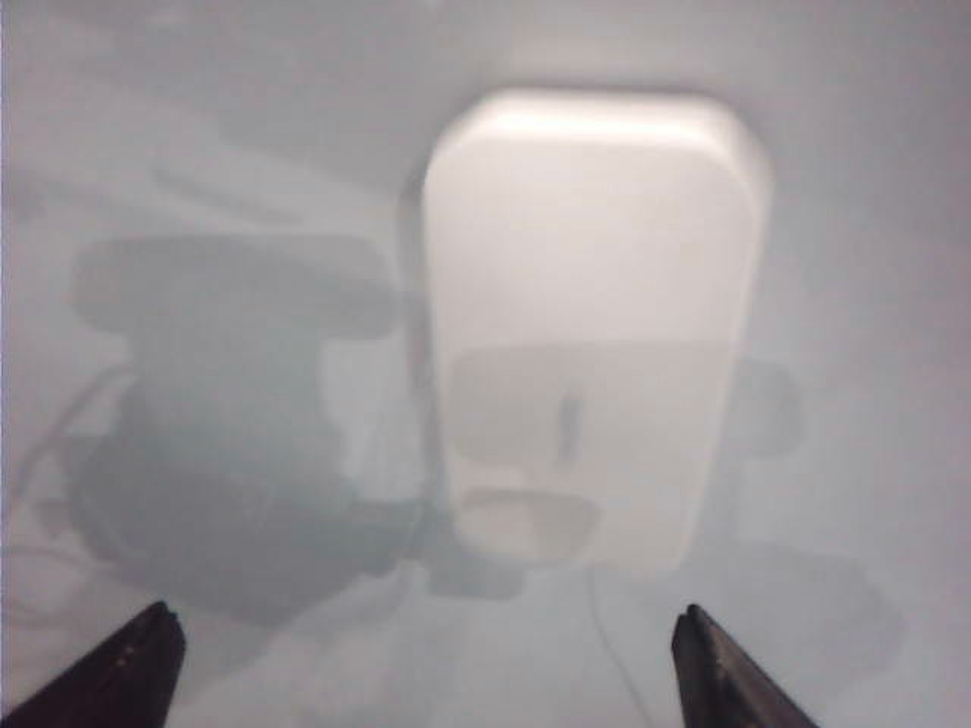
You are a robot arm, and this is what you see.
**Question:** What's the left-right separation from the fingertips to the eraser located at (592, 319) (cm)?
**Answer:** 2.8 cm right

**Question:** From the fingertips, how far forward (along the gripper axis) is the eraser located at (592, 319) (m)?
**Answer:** 0.068 m

